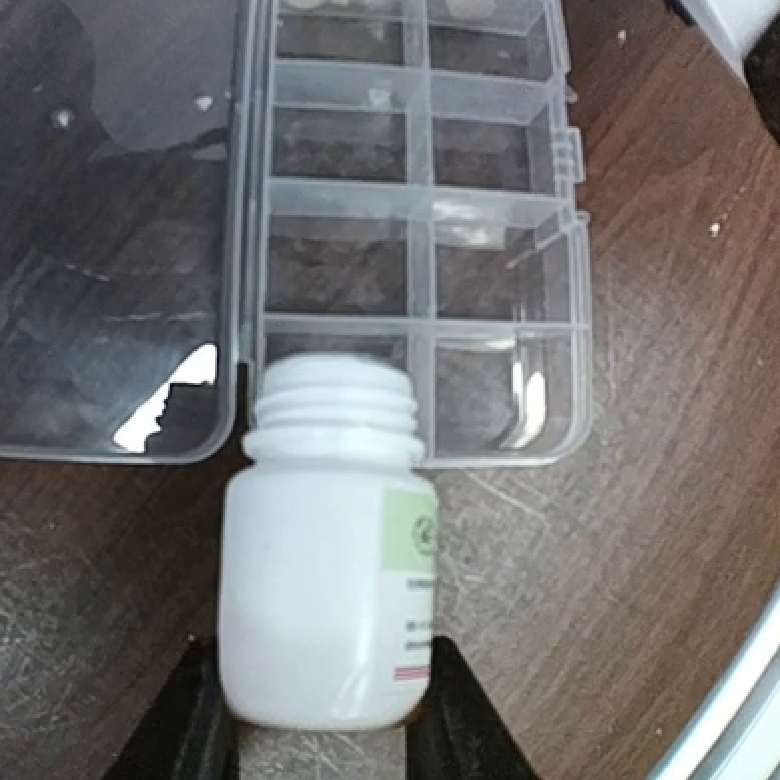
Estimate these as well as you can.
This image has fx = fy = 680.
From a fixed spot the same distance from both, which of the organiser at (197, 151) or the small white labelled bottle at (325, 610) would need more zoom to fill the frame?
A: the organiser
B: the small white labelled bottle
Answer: B: the small white labelled bottle
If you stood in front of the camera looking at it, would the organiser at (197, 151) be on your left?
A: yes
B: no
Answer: B: no
